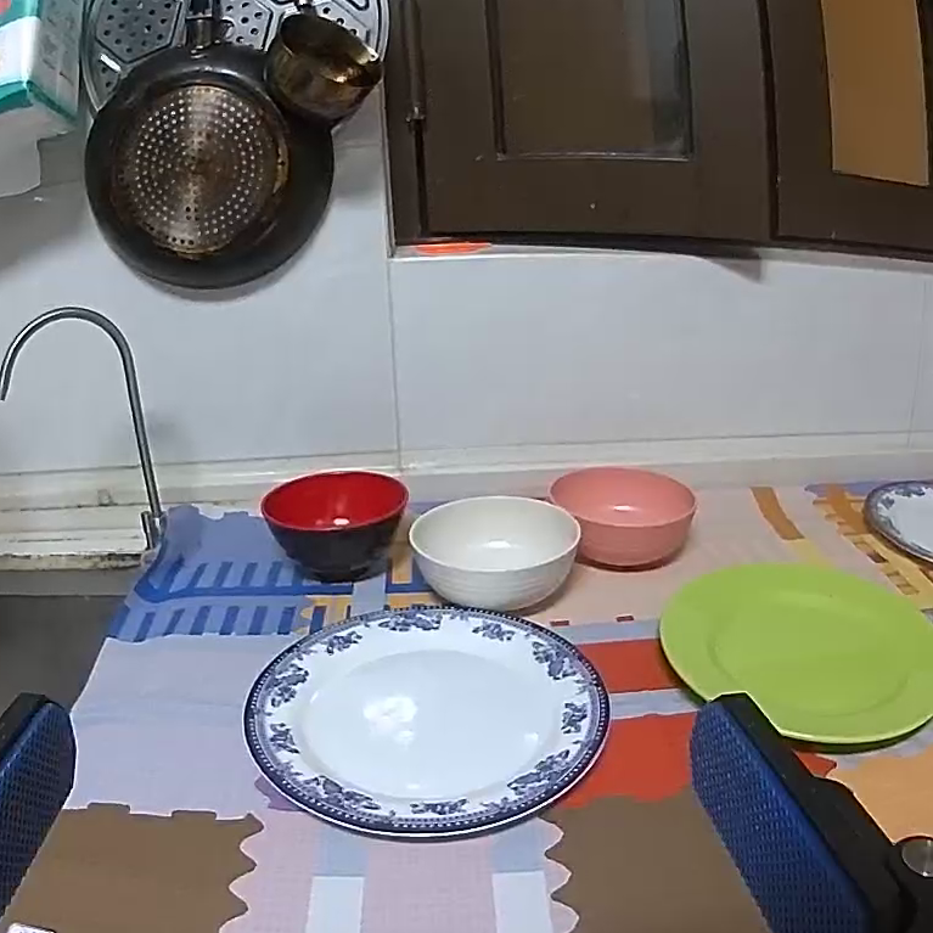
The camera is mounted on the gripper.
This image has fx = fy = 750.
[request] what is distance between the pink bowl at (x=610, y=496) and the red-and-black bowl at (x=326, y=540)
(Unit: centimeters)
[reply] approximately 26.8 cm
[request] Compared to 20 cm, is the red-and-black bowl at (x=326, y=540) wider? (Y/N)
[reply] N
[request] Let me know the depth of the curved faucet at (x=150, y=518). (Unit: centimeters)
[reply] approximately 62.5 cm
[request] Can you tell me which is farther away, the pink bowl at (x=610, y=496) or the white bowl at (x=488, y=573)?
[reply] the pink bowl
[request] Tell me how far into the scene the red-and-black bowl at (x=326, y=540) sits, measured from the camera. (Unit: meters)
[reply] approximately 0.568 m
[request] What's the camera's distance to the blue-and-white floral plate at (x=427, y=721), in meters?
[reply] approximately 0.439 m
